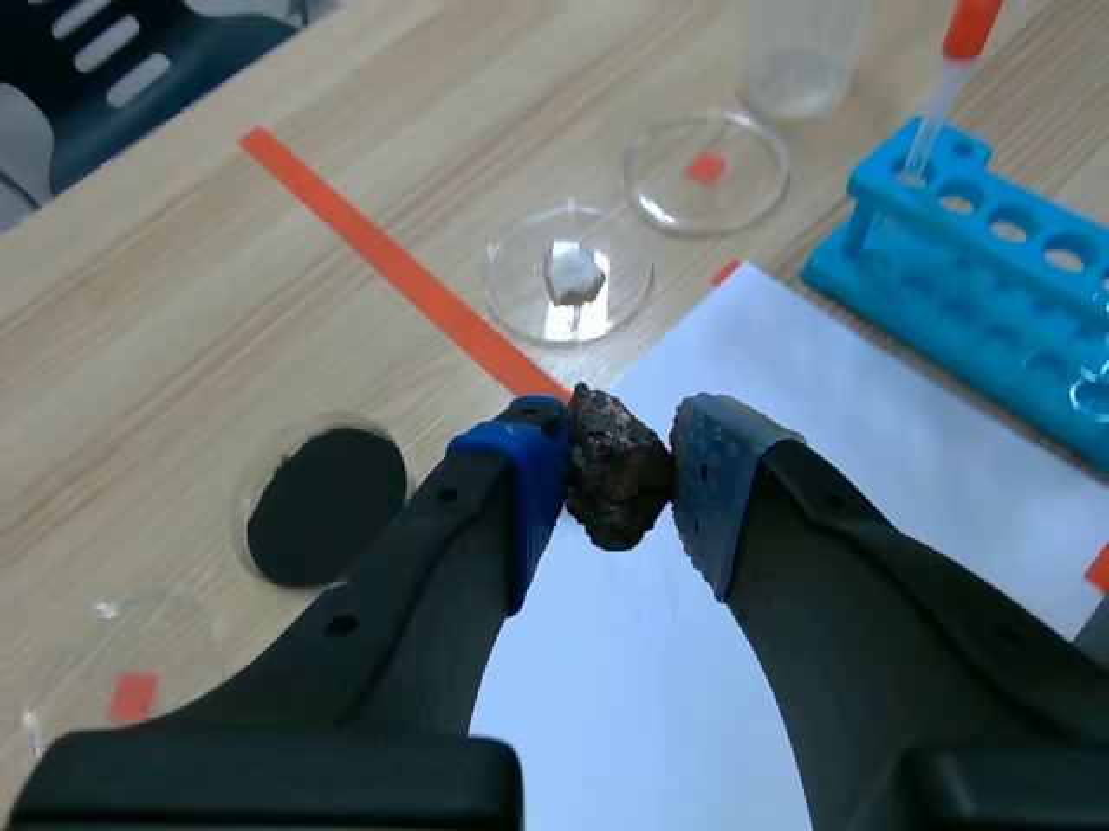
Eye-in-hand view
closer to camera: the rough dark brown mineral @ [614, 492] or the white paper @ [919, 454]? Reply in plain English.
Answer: The rough dark brown mineral is closer to the camera.
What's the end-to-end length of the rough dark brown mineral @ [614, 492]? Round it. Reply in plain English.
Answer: I'd guess 1 inch.
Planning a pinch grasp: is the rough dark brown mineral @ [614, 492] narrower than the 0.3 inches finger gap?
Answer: Nope
